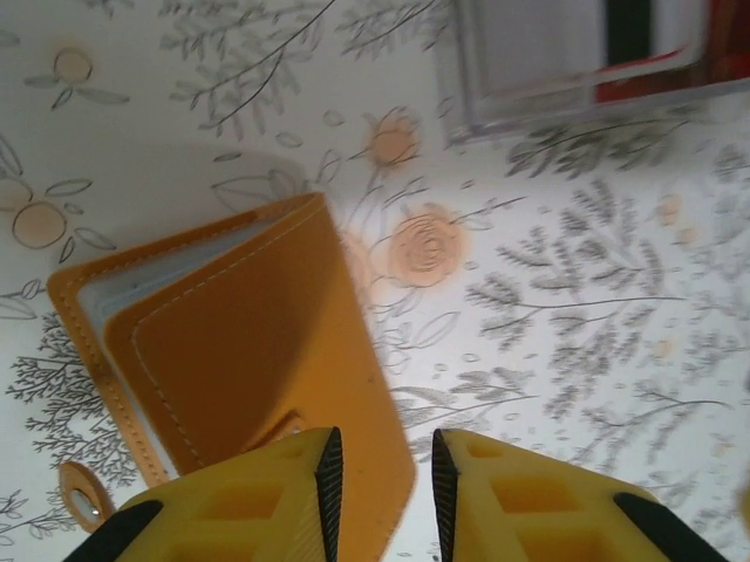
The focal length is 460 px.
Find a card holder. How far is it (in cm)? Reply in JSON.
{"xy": [219, 336], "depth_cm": 9.2}
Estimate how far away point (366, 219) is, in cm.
15.3
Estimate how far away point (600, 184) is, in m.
0.185
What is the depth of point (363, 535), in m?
0.129
